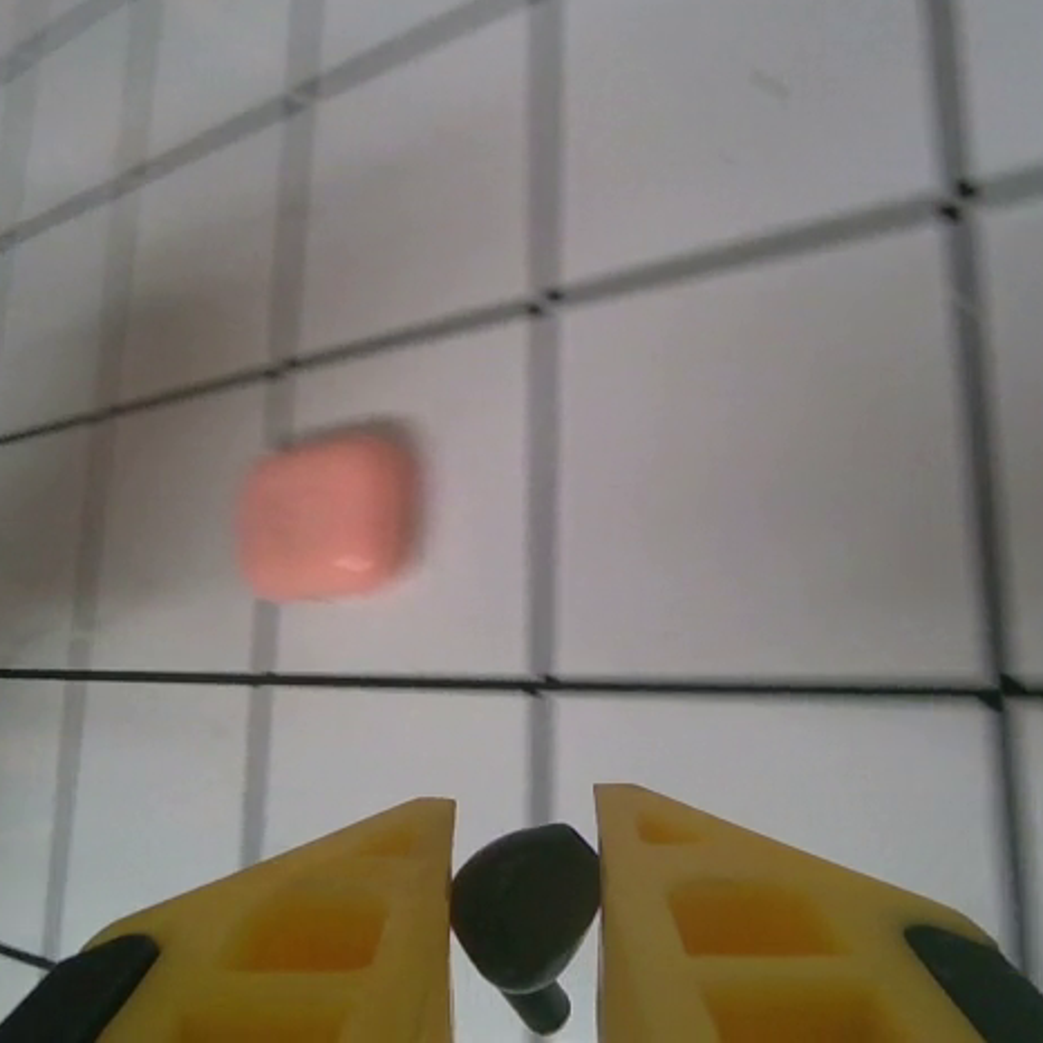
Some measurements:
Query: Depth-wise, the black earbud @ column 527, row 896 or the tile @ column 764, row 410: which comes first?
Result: the black earbud
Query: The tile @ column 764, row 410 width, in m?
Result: 0.090 meters
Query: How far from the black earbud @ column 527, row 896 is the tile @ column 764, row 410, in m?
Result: 0.135 meters
